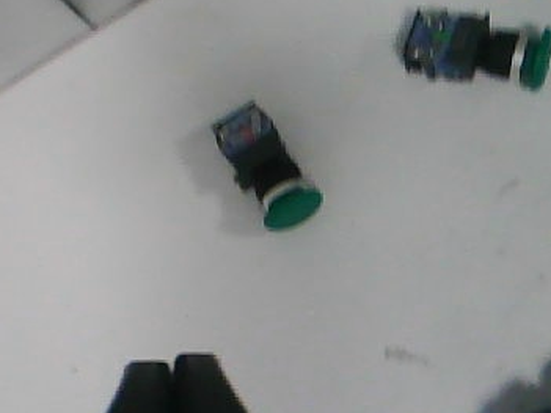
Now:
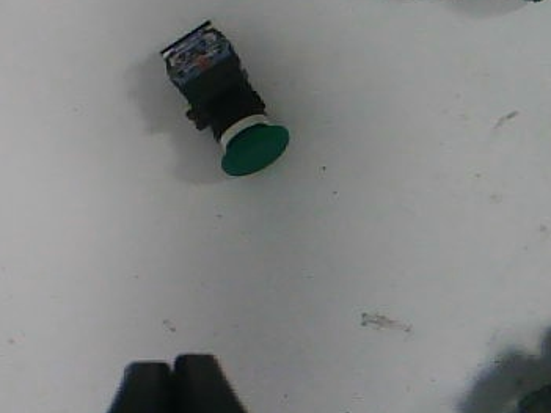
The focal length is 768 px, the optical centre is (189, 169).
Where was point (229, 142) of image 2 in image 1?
[271, 202]
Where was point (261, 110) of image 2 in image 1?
[298, 176]
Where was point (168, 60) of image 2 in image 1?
[218, 134]
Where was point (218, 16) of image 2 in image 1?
[262, 98]
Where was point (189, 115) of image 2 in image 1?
[235, 179]
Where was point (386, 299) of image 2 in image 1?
[408, 337]
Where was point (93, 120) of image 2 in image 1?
[152, 182]
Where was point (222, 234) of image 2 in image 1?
[265, 281]
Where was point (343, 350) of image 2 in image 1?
[371, 381]
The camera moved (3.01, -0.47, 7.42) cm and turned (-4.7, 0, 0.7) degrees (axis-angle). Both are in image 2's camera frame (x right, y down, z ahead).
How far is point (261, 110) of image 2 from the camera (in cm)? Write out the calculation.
Match in image 1: (298, 176)
Lens distortion: small
Corrected for the turn = (298, 176) rotated by (4.7, 0, -0.7) degrees = (298, 112)
Parallax in x = 298 - 261 = 37 px
Pixels from centre = 298 - 189 = 109 px
Depth = (focal length × move right - pixels from centre × move ahead) / parallax = (768 × 3.01 - 109 × 7.42) / 37 = (2311.68 - 808.78) / 37 = 1502.9 / 37 = 40.6 cm
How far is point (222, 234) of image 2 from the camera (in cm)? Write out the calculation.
Match in image 1: (265, 281)
Lens distortion: small
Corrected for the turn = (265, 281) rotated by (4.7, 0, -0.7) degrees = (265, 216)
Parallax in x = 265 - 222 = 43 px
Pixels from centre = 265 - 189 = 76 px
Depth = (focal length × move right - pixels from centre × move ahead) / parallax = (768 × 3.01 - 76 × 7.42) / 43 = (2311.68 - 563.92) / 43 = 1747.76 / 43 = 40.6 cm
